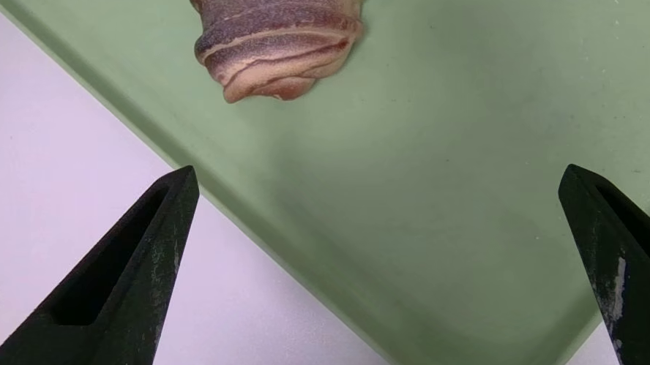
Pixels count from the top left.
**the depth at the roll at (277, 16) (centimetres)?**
The depth is 16.7 centimetres.

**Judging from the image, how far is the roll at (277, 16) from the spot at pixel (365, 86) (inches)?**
That's roughly 2.0 inches.

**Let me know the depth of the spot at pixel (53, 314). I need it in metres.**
About 0.074 metres.

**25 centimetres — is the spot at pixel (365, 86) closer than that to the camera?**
yes

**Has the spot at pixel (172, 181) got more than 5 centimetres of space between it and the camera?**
yes

